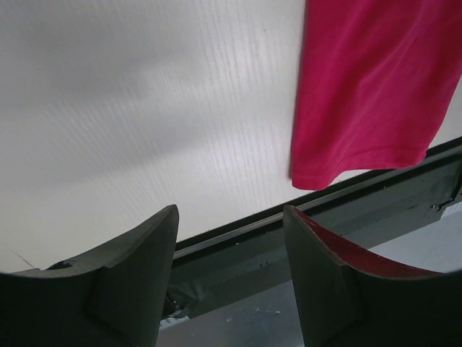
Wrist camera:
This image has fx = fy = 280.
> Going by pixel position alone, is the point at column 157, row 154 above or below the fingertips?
Above.
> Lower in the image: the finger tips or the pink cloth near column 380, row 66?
The finger tips.
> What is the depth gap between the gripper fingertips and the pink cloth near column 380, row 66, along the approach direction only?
11.0 cm.
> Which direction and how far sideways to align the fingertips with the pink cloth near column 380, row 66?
Right 10.9 cm.
